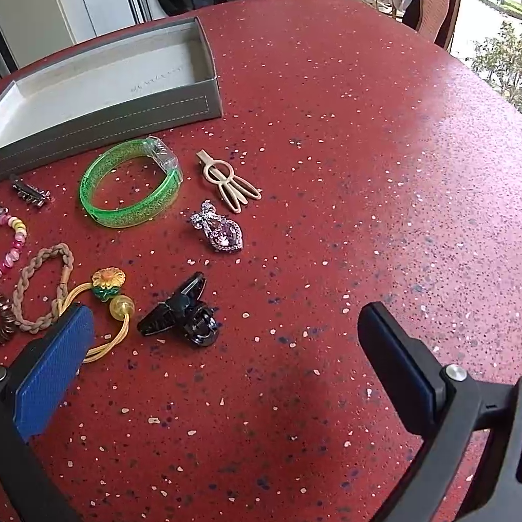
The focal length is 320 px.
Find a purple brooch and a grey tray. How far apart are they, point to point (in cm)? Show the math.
Purple brooch: pixel (221, 230), depth ~ 17.5 cm
Grey tray: pixel (90, 128), depth ~ 23.9 cm
Difference in the image plane ~ 13.7 cm
Depth difference = 23.9 - 17.5 = 6.4 cm
Distance = sqrt(difference in the image plane**2 + depth difference**2) = sqrt(13.7**2 + 6.4**2) = 15.1 cm
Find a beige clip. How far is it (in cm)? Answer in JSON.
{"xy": [228, 179], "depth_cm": 20.2}
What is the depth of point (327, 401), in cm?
11.8
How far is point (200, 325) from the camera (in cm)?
13.7
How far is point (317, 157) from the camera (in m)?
0.21
